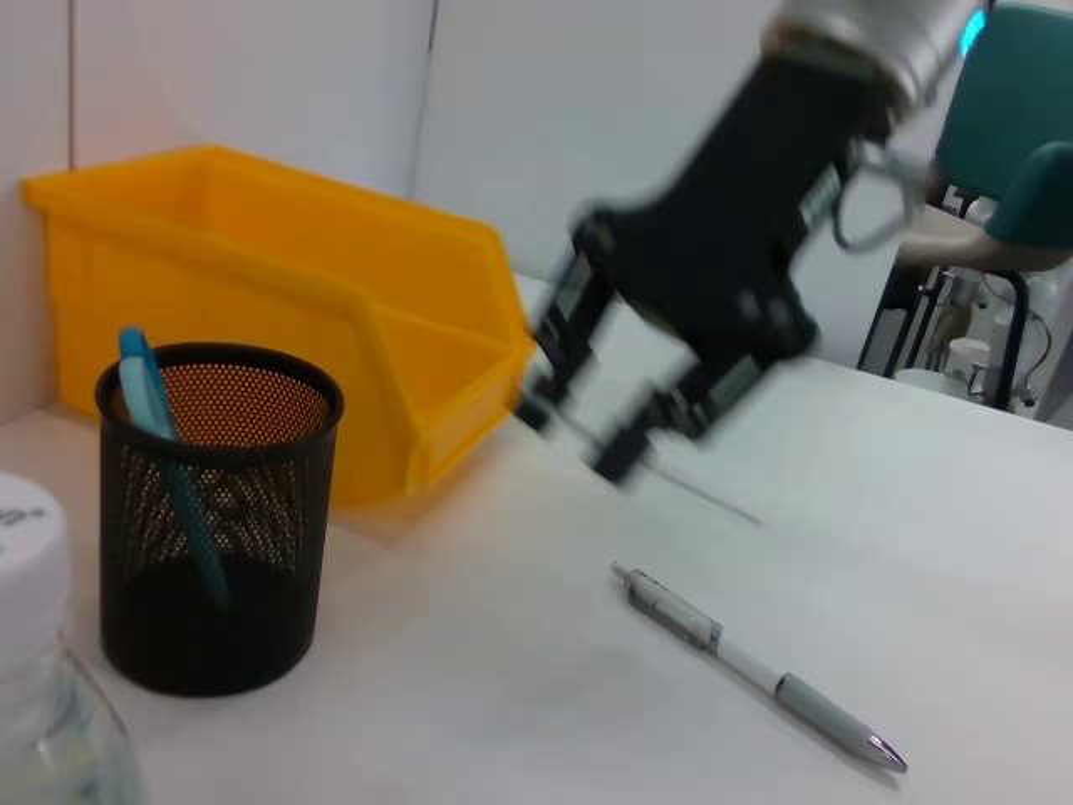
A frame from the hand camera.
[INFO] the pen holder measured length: 127 millimeters.
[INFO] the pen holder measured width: 76 millimeters.
